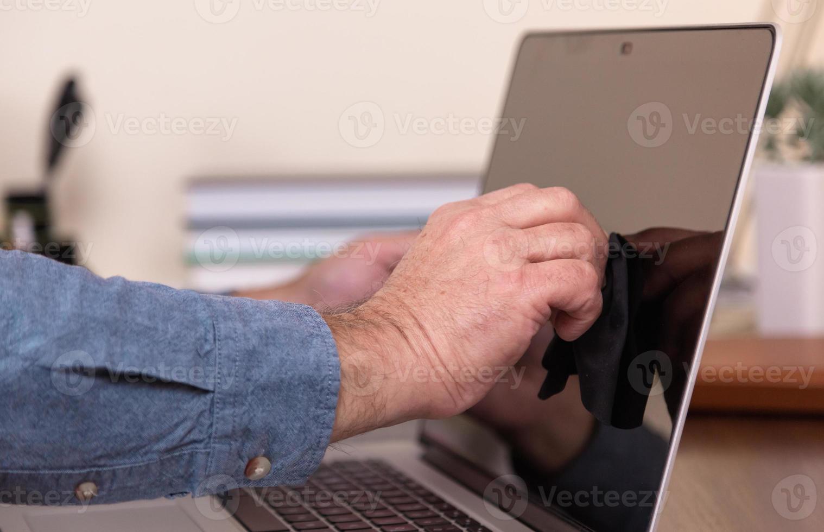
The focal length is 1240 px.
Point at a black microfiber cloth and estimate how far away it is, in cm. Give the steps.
Location: (606, 347)
Edge pixels: (593, 414), (625, 240)
Span in the image = √((625 − 593)² + (414 − 240)²) = 177 px
Physical span ≈ 10.8 cm
Depth = focal length × physical span ÷ span in the image = 1240 × 10.8 ÷ 177 = 75.7 cm
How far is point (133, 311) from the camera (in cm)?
66.5
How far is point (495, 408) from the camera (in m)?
0.896
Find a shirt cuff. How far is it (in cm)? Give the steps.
Location: (270, 393)
Edge pixels: (261, 485), (278, 302)
Span in the image = √((278 − 261)² + (485 − 302)²) = 184 px
Physical span ≈ 10.1 cm
Depth = focal length × physical span ÷ span in the image = 1240 × 10.1 ÷ 184 = 68.1 cm
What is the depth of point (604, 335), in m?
0.746
